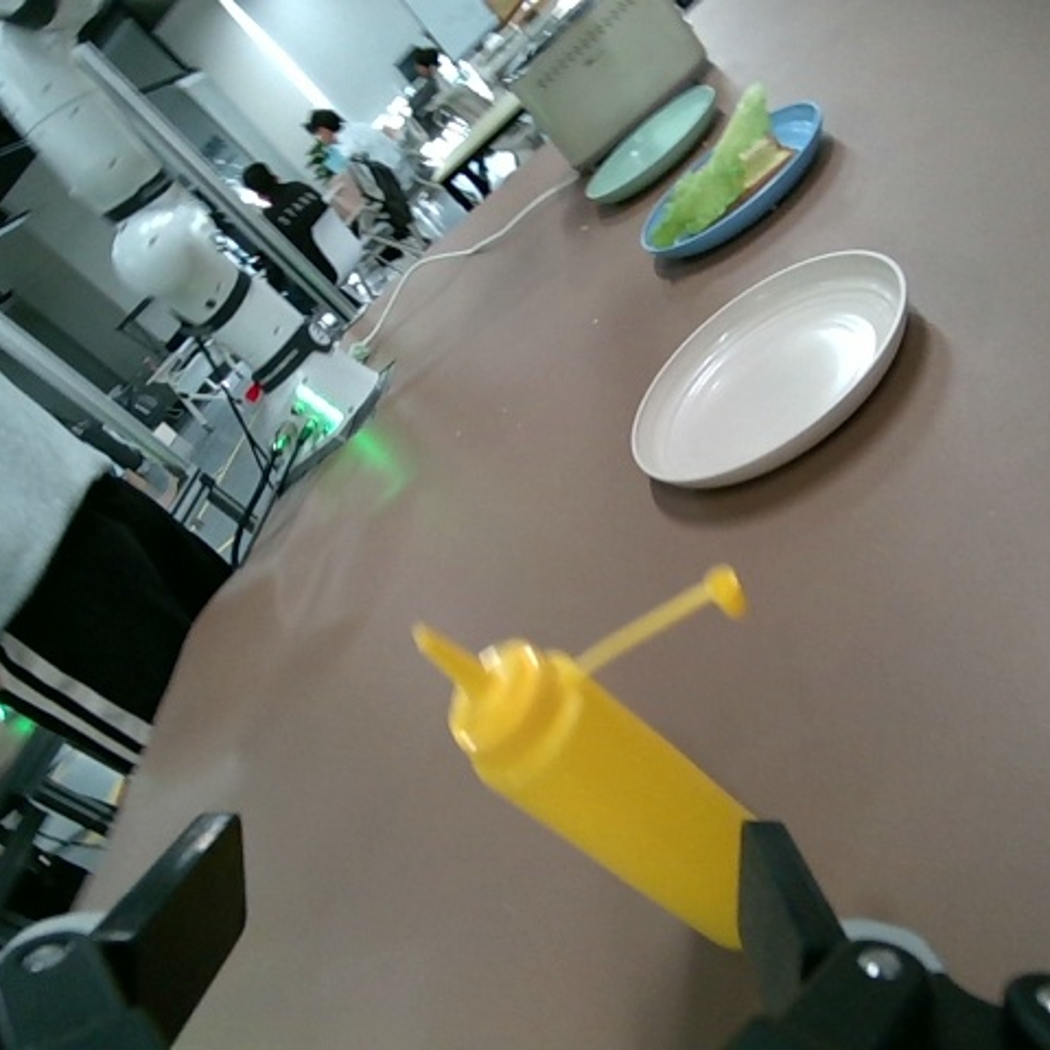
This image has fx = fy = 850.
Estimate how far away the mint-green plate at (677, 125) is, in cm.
102.2
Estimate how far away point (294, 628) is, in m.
0.873
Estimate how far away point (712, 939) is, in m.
0.316
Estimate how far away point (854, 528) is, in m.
0.428
